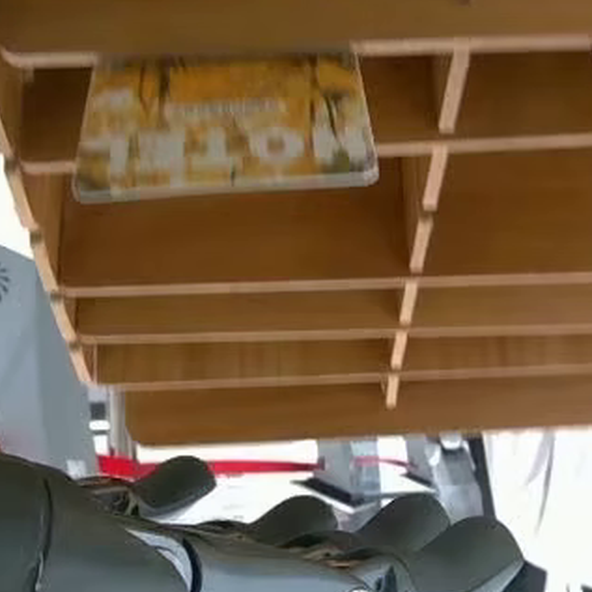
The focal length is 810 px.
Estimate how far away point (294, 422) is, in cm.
29.6
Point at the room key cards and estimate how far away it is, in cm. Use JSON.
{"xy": [228, 124], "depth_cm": 15.3}
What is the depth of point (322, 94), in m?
0.159
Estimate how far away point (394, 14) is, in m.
0.167
